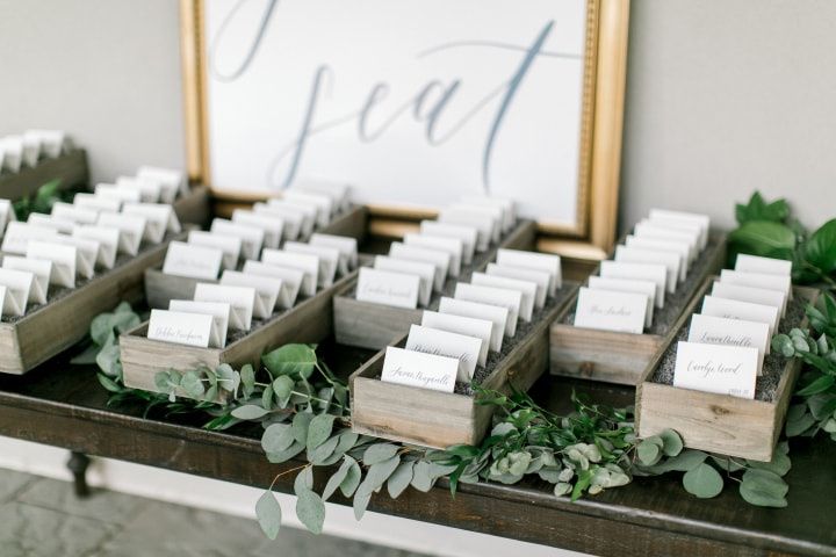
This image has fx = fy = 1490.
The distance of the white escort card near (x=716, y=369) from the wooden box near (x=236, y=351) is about 59.2 centimeters.
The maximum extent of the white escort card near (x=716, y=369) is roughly 9.2 centimeters.
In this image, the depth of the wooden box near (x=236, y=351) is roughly 186.2 centimeters.
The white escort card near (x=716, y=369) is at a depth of 169.2 centimeters.
